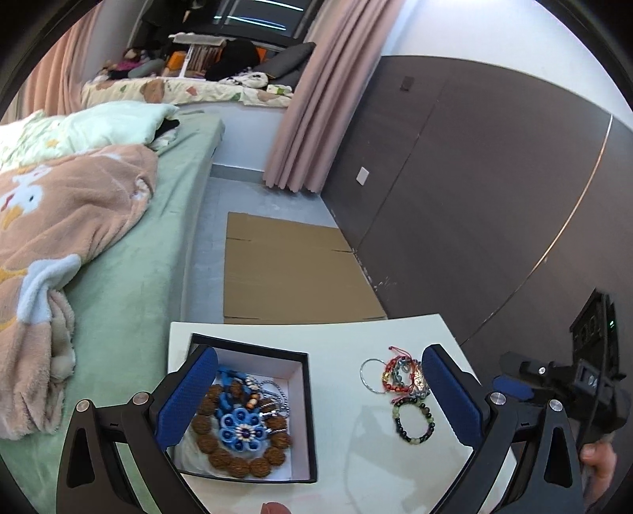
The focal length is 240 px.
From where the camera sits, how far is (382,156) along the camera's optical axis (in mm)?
1147

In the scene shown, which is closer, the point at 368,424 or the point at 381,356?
the point at 368,424

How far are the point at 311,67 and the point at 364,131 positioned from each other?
522 mm

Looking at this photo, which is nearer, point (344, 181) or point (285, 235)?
point (285, 235)

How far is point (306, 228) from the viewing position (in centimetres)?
138.3

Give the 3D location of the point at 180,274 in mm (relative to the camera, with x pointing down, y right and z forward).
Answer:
(-1, -238, 371)

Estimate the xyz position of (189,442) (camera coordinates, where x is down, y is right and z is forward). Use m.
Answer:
(0.137, -0.106, 0.144)

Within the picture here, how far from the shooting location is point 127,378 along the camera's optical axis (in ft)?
0.560

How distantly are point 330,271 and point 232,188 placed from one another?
0.875 meters

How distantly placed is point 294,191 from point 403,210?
82.4 cm

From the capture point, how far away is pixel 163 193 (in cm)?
40.9

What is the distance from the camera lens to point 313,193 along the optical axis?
1.820 m

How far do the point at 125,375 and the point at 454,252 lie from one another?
36.35 inches

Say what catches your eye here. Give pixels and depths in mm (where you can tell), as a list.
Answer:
- peach fleece blanket [59, 222]
- grey floor [233, 194]: 1398 mm
- green sheet [130, 285]: 246 mm
- white table [348, 455]: 200 mm

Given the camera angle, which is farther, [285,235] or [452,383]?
[285,235]

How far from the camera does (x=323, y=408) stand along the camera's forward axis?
0.235m

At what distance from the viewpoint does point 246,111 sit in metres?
1.233

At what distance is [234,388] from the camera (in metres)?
0.192
